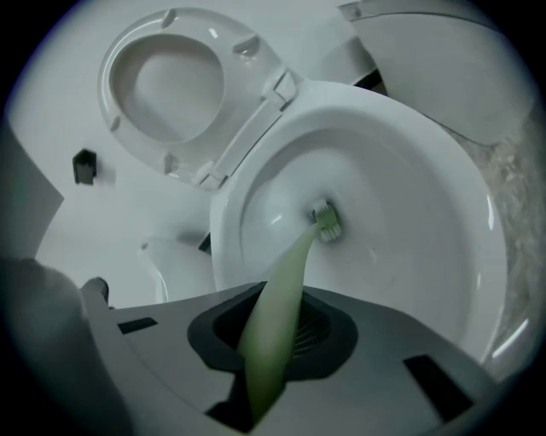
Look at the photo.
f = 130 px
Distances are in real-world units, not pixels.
- Distance (pixel 315,105, pixel 227,178): 0.226 m
- depth of pixel 293,100: 0.190 m
- nearest to cam (pixel 235,125|pixel 180,187): Pixel 235,125
- depth at pixel 339,194: 0.290 m
- pixel 227,178 depth (from camera): 0.277 m
